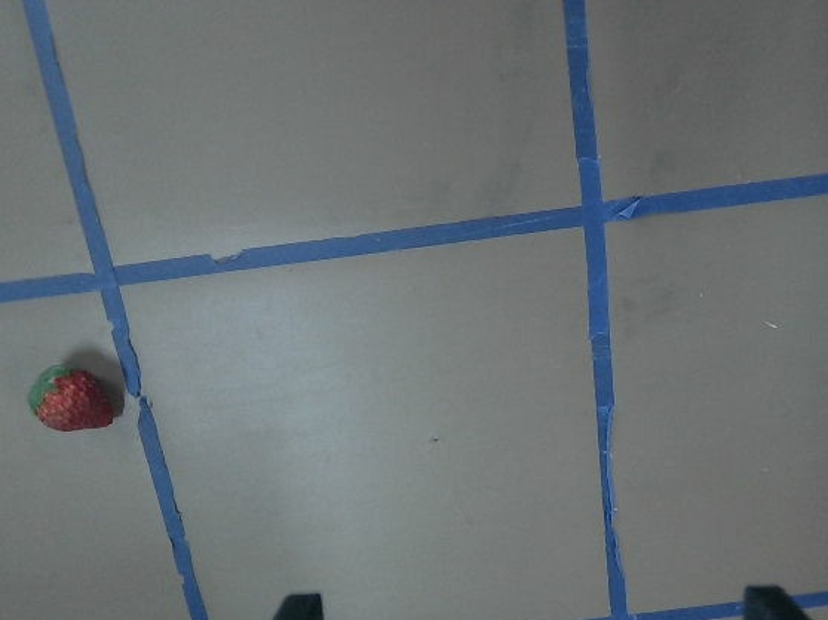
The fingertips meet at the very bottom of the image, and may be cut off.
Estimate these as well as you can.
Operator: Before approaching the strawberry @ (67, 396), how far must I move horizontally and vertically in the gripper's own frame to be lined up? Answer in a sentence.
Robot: The sideways and vertical offset from the gripper's axis to the strawberry @ (67, 396) is 21.0 cm to the left and 2.2 cm up.
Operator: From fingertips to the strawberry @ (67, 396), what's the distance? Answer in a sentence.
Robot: The gap between the jaw tips and the strawberry @ (67, 396) is about 27.1 cm.
